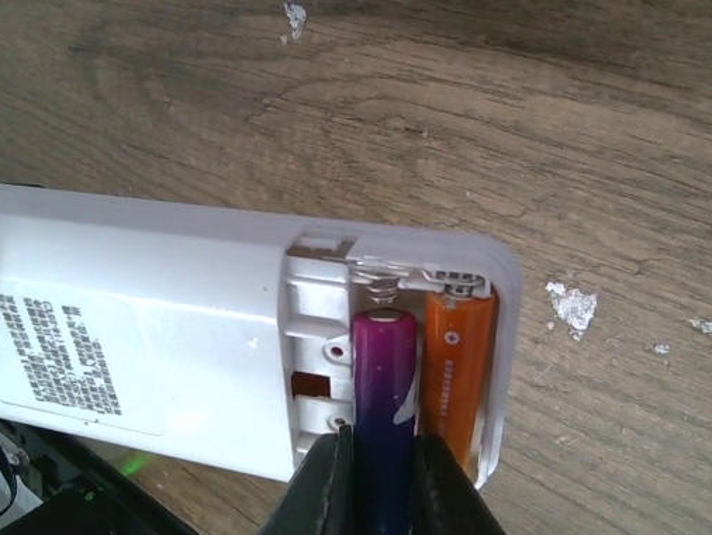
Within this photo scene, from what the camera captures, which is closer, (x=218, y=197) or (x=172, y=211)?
(x=172, y=211)

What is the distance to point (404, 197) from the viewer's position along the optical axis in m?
0.224

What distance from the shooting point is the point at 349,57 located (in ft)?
0.724

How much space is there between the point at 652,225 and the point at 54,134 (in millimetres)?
327

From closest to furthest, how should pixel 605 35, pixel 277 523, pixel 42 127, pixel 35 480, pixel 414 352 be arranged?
pixel 277 523 < pixel 414 352 < pixel 605 35 < pixel 42 127 < pixel 35 480

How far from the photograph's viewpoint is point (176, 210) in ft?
0.320

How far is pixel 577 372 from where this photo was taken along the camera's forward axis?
0.674 feet

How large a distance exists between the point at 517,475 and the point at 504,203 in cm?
11.8

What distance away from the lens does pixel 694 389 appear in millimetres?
185

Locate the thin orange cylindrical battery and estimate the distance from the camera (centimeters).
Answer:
(456,369), 8.4 centimeters

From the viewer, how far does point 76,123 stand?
321 mm

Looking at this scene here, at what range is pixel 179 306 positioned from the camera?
0.298 ft

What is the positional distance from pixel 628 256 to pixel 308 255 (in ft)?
0.467

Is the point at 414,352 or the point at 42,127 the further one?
the point at 42,127

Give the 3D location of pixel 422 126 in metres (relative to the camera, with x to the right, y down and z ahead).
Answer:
(0.026, -0.055, 0.212)

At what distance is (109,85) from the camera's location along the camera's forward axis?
298 mm

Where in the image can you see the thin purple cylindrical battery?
[386, 411]

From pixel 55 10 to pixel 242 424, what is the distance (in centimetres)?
30.1

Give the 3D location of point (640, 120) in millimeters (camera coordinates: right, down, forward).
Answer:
(92, -48, 172)

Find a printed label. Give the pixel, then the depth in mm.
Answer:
(65,355), 105 mm
